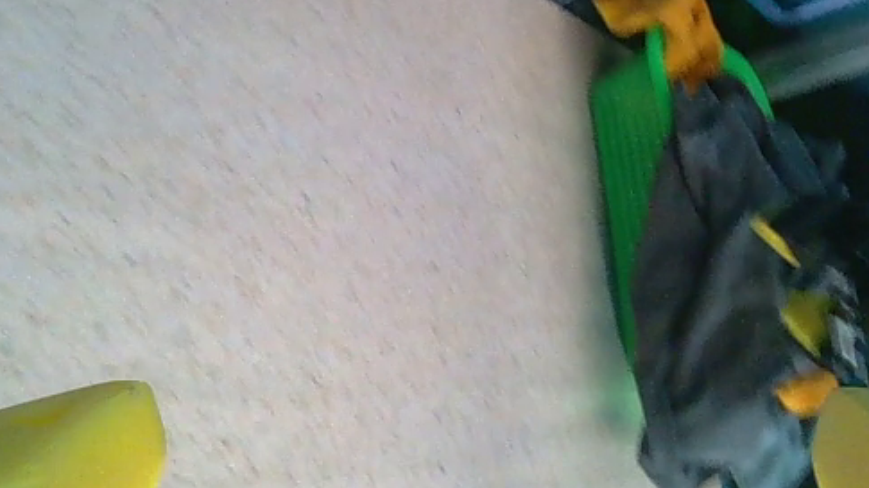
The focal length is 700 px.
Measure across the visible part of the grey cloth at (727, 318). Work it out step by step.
Actual span ~ 31.4 cm
Edges: (709, 478), (752, 102)
Span in the image = sqrt((752 - 709)**2 + (478 - 102)**2) = 378 px
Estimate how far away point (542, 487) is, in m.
0.51
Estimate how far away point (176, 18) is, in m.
0.39
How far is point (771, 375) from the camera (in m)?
0.52
